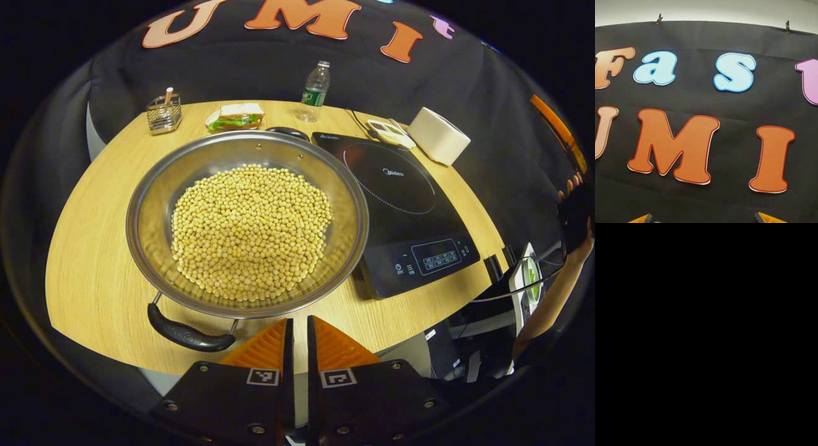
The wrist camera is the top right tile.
<question>Of the surface at (624, 40) and the surface at (728, 163), which one is farther from the camera? Answer in JSON.</question>
<answer>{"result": "surface at (624, 40)"}</answer>
<question>Could you work out the distance between the surface at (690, 169) and the surface at (624, 188)? Measure in cm. Answer in JSON.</question>
<answer>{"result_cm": 31.6}</answer>
<question>Give the depth of the surface at (762, 191) relative to the camera. Measure in cm. Answer in JSON.</question>
<answer>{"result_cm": 70.8}</answer>
<question>Which of the surface at (690, 169) or the surface at (774, 38) is the shorter distance from the camera? Answer in JSON.</question>
<answer>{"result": "surface at (690, 169)"}</answer>
